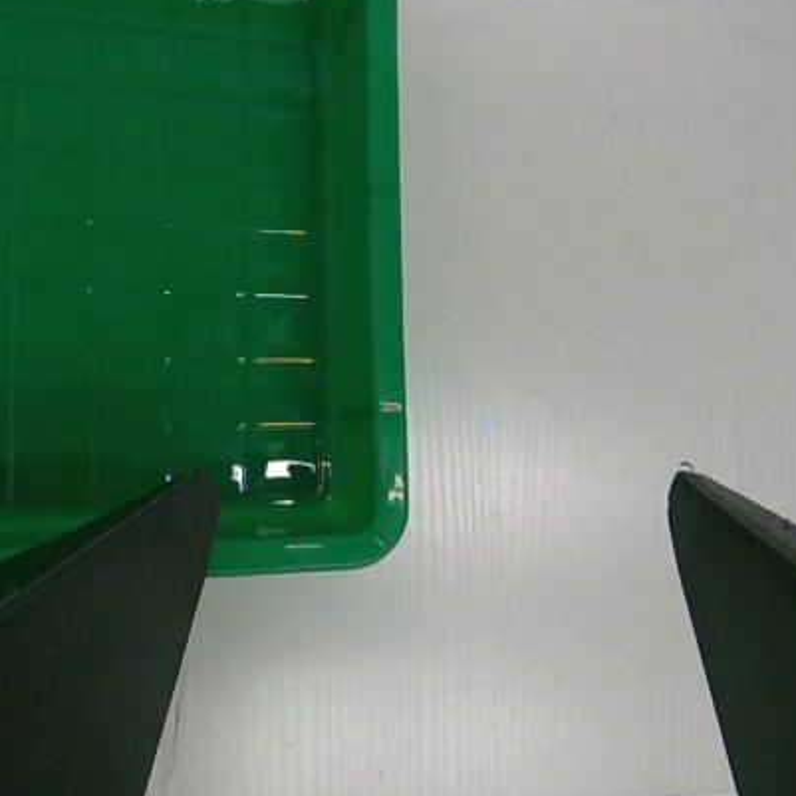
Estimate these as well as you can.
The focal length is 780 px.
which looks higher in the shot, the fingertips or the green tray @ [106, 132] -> the green tray @ [106, 132]
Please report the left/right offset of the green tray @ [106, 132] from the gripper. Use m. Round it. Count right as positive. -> -0.12
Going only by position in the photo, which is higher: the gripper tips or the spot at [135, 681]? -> the gripper tips
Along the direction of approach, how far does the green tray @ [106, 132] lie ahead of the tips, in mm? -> 186
